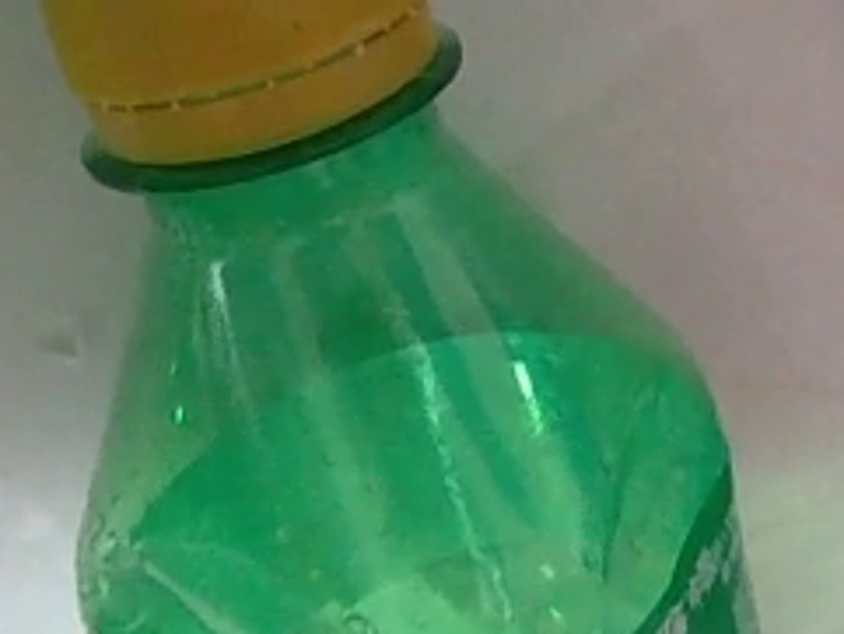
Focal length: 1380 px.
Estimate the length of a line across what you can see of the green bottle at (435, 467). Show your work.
True span: about 5.8 cm
Edges: (81, 538), (713, 412)
Span in the image = sqrt((713 - 81)^2 + (538 - 412)^2) = 644 px
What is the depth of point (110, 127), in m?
0.110
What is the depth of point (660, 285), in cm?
17.0
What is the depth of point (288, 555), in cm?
11.1
